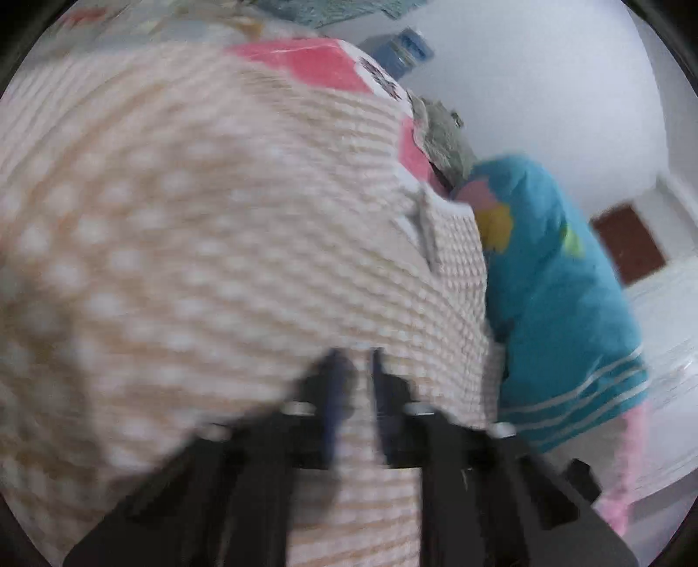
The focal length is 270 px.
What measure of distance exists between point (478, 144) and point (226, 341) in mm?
2057

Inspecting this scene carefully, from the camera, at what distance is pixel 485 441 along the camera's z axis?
0.206 feet

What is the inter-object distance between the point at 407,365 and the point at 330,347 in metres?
0.058

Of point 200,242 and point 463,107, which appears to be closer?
point 200,242

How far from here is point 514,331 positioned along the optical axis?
293 millimetres

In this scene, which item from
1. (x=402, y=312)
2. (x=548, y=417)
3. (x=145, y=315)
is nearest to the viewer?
(x=145, y=315)

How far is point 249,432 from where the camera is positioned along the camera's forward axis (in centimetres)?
6.6

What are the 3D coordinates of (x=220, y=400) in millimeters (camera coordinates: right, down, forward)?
(-41, 35, 75)

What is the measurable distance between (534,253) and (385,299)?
0.265 m

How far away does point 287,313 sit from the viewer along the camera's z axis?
0.340 feet

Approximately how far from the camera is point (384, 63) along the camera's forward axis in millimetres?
1127

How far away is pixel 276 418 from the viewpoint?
7.3 cm

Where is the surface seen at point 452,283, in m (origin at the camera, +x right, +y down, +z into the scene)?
(0.101, -0.007, 0.247)

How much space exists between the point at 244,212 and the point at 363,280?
0.070m

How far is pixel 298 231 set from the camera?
0.371 feet

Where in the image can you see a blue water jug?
[405, 46]

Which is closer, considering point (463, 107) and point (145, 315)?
point (145, 315)

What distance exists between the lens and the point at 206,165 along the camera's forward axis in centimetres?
8.3
